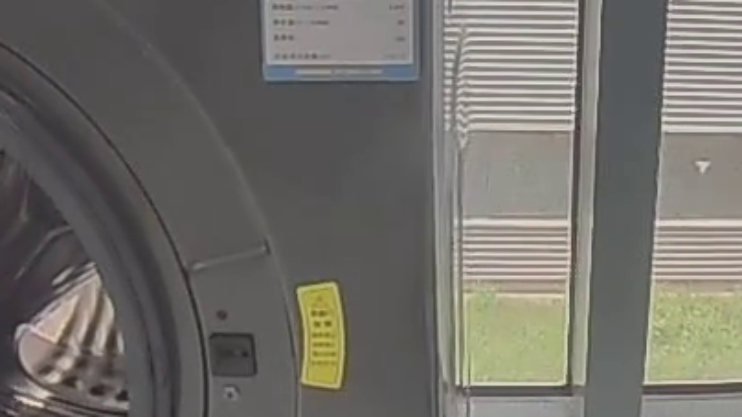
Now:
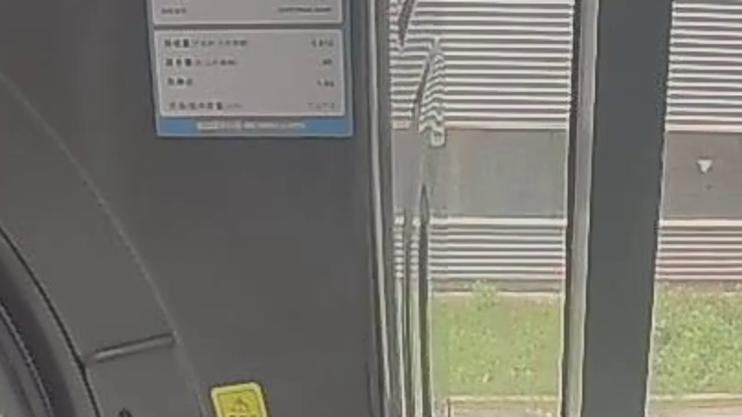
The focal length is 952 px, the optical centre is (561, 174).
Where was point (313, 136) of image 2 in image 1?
[388, 80]
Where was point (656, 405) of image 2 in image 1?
[655, 373]
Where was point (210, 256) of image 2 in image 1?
[301, 178]
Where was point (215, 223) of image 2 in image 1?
[306, 151]
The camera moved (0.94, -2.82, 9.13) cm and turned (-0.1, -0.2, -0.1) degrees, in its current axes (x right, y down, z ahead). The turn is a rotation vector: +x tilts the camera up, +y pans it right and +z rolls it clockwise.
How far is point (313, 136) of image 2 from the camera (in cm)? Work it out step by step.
Match in image 1: (388, 80)
Lens distortion: small
Without the rotation = (388, 80) rotated by (0.1, 0.2, 0.1) degrees = (392, 78)
Disparity in x = 392 - 313 = 79 px
Pixels from centre = 392 - 561 = -169 px
Depth = (focal length · move right - pixels from centre · move ahead) / disparity = (952 · 0.94 - (-169) · 9.13) / 79 = (894.88 - (-1542.97)) / 79 = 2437.85 / 79 = 30.9 cm
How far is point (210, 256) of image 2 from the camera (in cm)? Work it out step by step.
Match in image 1: (301, 178)
Lens distortion: too large to triangulate
Estimated depth ≈ 32.3 cm
